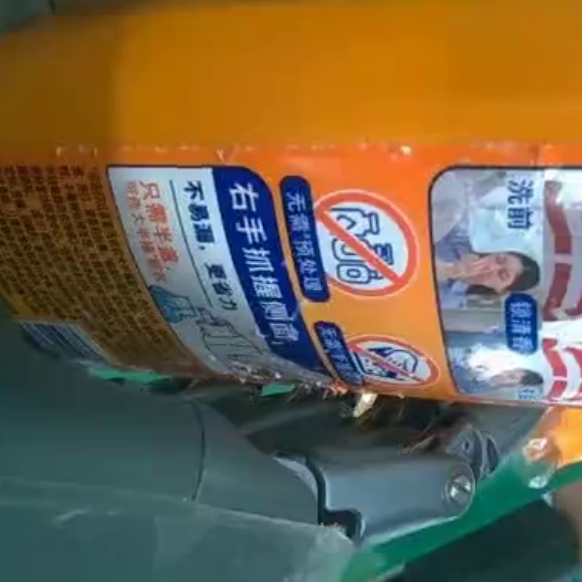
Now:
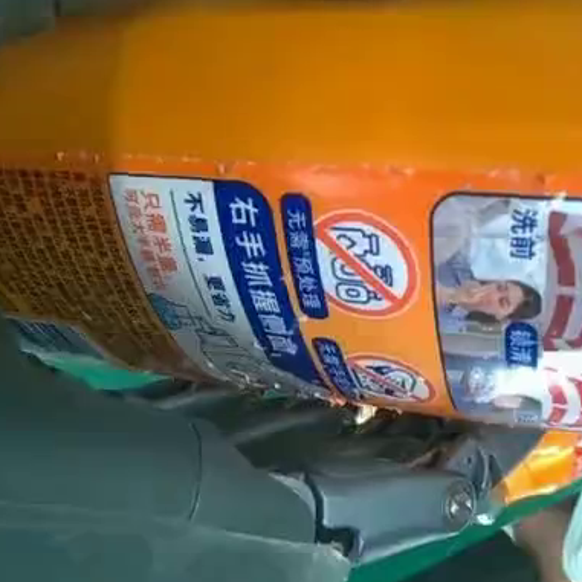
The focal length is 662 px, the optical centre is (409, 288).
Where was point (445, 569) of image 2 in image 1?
[485, 535]
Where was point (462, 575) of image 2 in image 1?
[502, 540]
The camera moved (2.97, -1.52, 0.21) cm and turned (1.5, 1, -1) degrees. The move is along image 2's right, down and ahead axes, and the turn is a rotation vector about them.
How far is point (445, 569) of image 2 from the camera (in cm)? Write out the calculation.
In image 1: (485, 535)
Lens distortion: small
Without the rotation = (485, 535) rotated by (-1.5, -1, 1) degrees = (470, 556)
Disparity in x = 470 − 445 = 25 px
Pixels from centre = 470 − 409 = 61 px
Depth = (focal length × move right − pixels from centre × move ahead) ÷ disparity = (662 × 2.97 − 61 × 0.21) ÷ 25 = (1966.14 − 12.81) ÷ 25 = 1953.33 ÷ 25 = 78.1 cm
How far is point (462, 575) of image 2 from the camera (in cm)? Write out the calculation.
In image 1: (502, 540)
Lens distortion: small
Without the rotation = (502, 540) rotated by (-1.5, -1, 1) degrees = (487, 561)
Disparity in x = 487 − 462 = 25 px
Pixels from centre = 487 − 409 = 78 px
Depth = (focal length × move right − pixels from centre × move ahead) ÷ disparity = (662 × 2.97 − 78 × 0.21) ÷ 25 = (1966.14 − 16.38) ÷ 25 = 1949.76 ÷ 25 = 78.0 cm
